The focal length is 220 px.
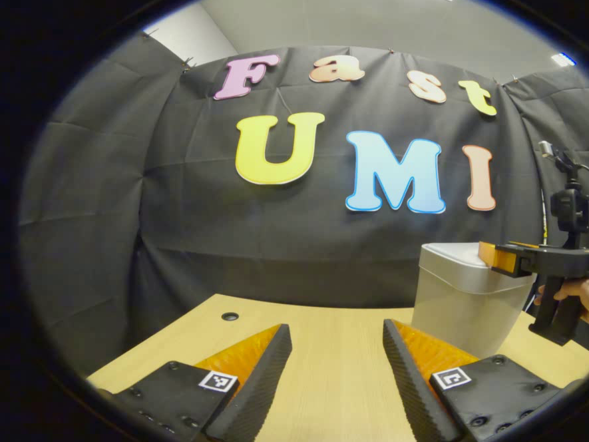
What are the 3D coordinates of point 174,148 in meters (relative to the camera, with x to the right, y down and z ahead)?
(-0.570, -0.379, 0.822)

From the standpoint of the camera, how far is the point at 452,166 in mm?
674

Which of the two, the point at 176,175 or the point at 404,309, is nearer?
the point at 404,309

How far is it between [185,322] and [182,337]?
0.093m

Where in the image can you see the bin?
(466, 299)

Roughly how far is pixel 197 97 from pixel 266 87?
364 mm

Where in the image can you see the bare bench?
(336, 399)

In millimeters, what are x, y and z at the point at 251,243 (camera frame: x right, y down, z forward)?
(-163, 92, 779)

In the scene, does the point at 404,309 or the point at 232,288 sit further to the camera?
the point at 232,288

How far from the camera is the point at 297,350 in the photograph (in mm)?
445

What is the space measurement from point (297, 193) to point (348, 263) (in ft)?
1.117

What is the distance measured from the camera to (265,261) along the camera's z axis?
77.3 cm

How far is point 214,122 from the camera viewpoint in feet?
2.622

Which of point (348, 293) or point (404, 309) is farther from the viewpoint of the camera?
point (348, 293)

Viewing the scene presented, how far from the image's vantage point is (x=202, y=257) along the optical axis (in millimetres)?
808

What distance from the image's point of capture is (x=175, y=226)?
0.819 metres

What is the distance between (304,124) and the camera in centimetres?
75.1

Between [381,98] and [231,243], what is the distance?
3.002ft

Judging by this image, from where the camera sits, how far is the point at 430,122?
27.26 inches
